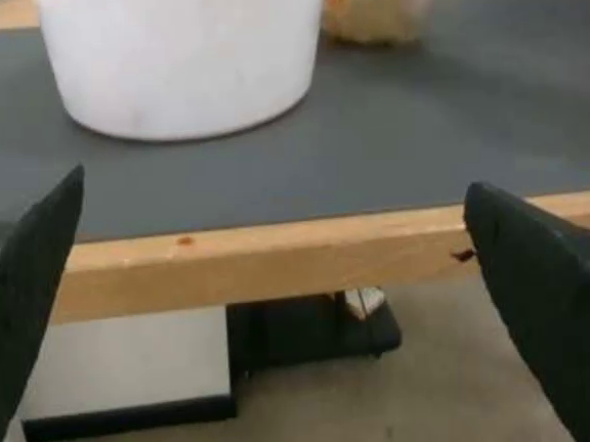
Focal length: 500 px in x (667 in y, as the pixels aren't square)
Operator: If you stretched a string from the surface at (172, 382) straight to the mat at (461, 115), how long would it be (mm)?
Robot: 934 millimeters
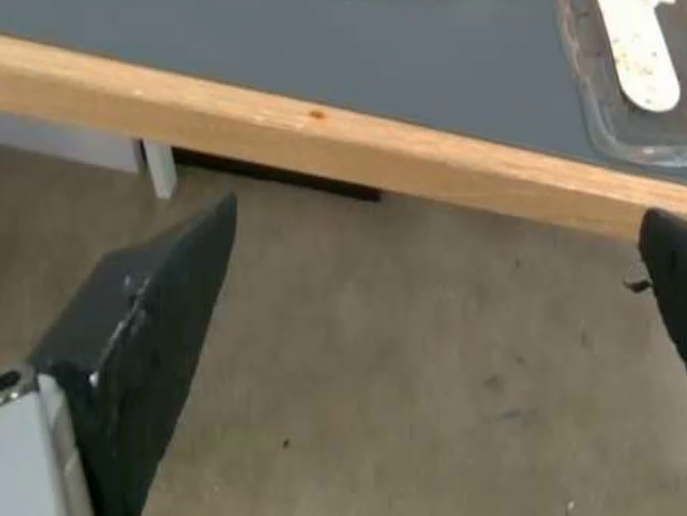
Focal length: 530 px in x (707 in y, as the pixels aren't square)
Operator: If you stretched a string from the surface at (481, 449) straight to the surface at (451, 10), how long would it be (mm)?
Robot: 683 millimeters
